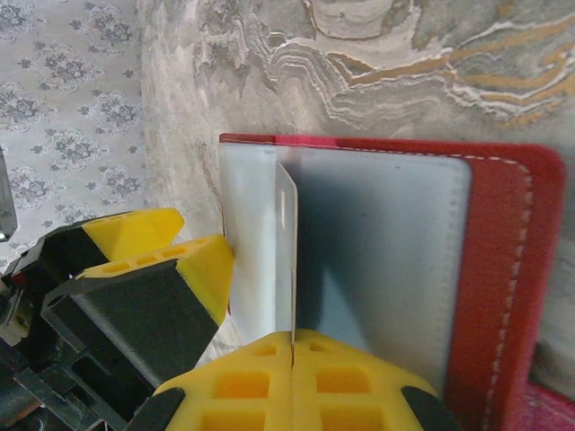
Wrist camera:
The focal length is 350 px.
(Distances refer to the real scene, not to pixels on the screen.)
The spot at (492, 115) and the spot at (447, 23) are 2.2 centimeters apart.
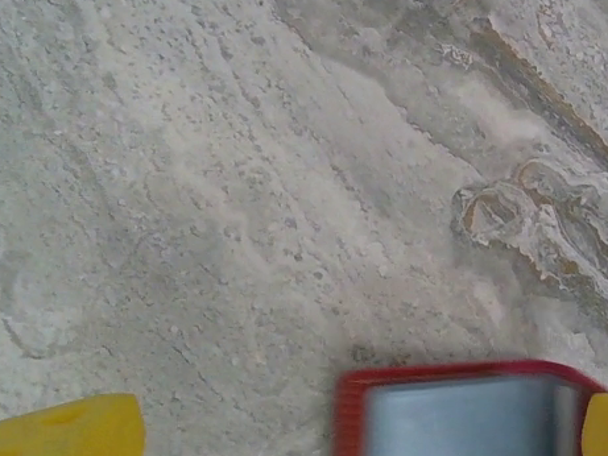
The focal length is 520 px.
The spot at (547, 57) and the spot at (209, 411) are 16.6 centimeters apart.
